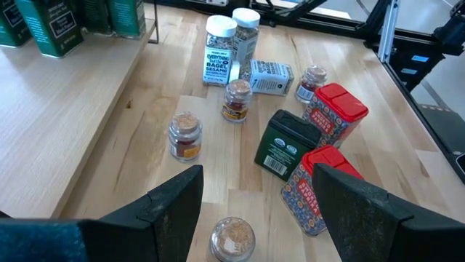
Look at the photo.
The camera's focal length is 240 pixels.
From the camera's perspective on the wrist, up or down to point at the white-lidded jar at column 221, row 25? Up
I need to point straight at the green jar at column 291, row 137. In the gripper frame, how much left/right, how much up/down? Right by 2.1 in, down by 1.5 in
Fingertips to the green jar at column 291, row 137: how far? Around 6.4 in
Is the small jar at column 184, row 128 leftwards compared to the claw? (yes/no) Yes
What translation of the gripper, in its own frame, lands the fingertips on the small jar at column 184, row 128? Left by 2.6 in, down by 1.2 in, forward by 6.3 in
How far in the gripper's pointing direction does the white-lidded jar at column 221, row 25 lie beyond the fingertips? Around 11.0 in
